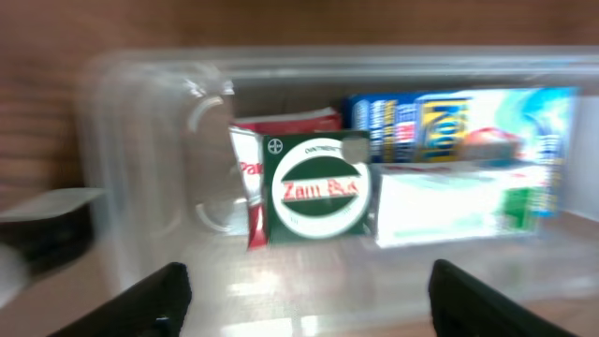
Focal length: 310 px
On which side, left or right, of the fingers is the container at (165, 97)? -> left
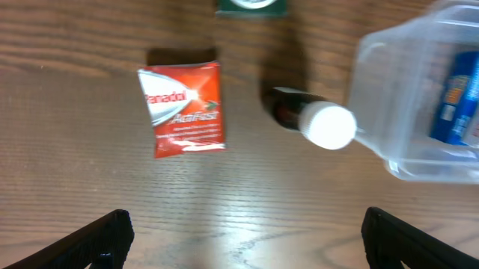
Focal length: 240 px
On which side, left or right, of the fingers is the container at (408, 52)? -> right
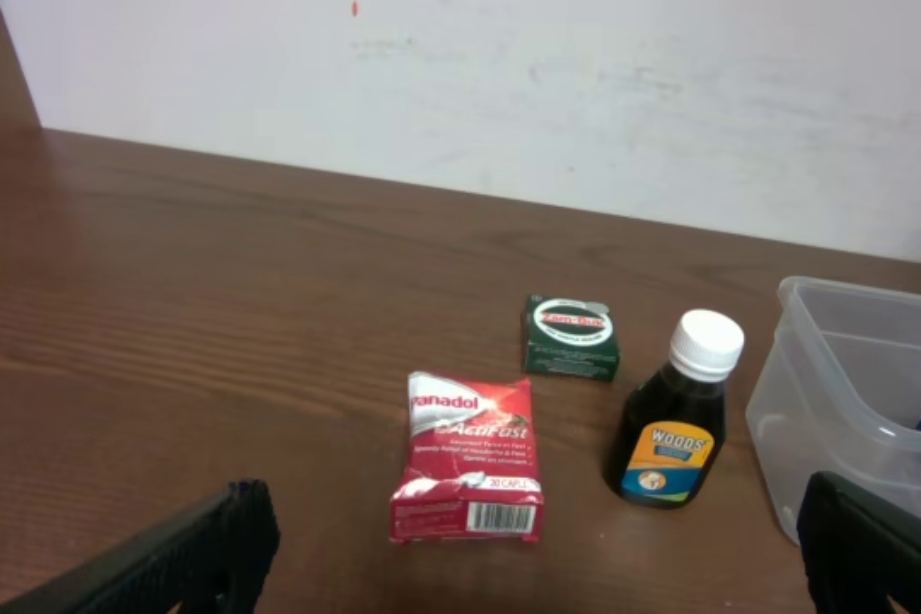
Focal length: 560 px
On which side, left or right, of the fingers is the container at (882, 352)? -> right
